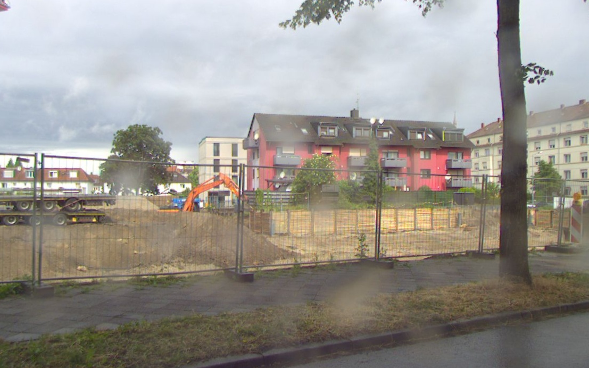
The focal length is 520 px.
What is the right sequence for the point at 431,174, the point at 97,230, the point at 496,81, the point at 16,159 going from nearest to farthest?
1. the point at 16,159
2. the point at 496,81
3. the point at 97,230
4. the point at 431,174

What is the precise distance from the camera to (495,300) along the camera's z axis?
24.8ft

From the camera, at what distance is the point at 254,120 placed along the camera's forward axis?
7758cm

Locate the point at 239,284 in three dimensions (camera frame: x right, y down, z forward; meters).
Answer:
(-0.90, 1.56, 8.41)

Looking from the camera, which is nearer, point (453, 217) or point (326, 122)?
point (453, 217)

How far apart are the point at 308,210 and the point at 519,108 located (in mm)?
45676

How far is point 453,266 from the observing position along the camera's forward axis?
1104cm

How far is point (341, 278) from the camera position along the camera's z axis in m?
9.26

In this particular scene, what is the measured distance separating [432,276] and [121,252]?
24.8 metres

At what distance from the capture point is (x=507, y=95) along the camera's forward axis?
848cm

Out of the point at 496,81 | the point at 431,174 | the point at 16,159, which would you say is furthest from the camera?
the point at 431,174

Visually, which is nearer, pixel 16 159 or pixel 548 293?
pixel 16 159

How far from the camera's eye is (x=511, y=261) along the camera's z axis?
328 inches

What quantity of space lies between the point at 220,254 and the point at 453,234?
1041 inches

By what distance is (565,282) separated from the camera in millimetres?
8760

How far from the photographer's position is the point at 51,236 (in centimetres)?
2889

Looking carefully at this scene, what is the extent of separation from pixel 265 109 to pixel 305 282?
71390 millimetres

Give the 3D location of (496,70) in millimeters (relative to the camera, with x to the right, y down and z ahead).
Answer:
(3128, -1701, 8605)

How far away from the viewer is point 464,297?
7631mm

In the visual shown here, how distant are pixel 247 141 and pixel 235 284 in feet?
224

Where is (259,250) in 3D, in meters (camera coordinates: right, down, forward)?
(-2.29, 4.14, 33.59)

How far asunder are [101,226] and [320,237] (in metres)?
19.7

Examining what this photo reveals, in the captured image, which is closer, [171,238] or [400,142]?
[171,238]
